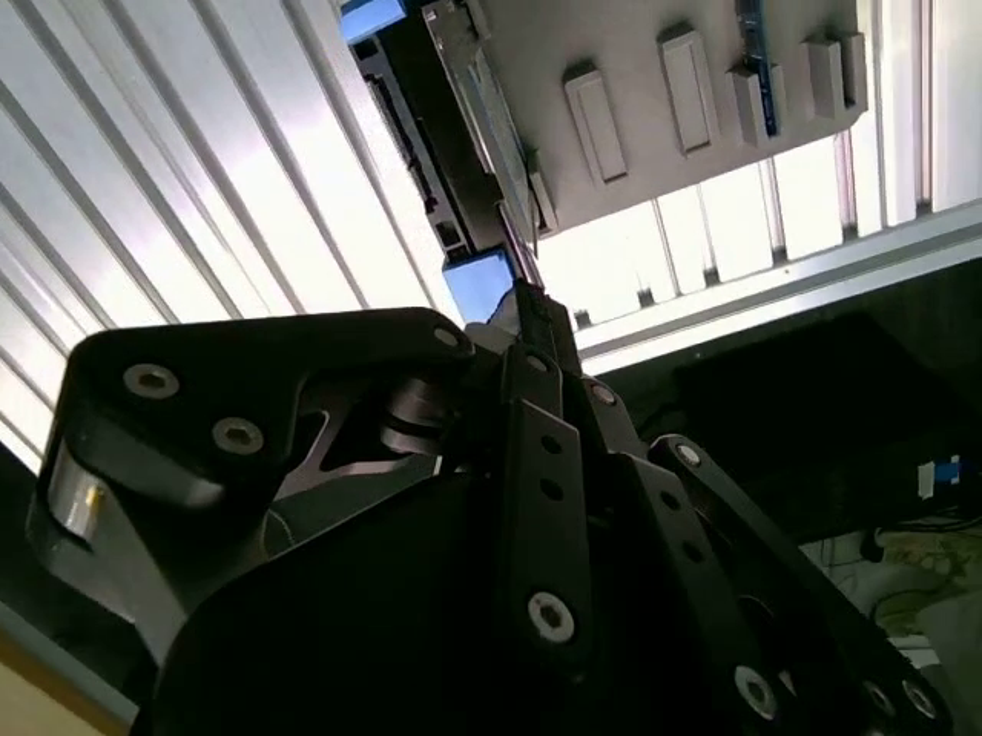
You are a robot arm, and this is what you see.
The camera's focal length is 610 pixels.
The z-distance from the camera to the disk at (445, 140) is 17.0 cm.
The z-distance from the camera to the holder at (705, 92) is 28.7 cm.
The estimated length of the holder at (705, 92) is 5.2 cm.
The true width of the holder at (705, 92) is 1.9 cm.
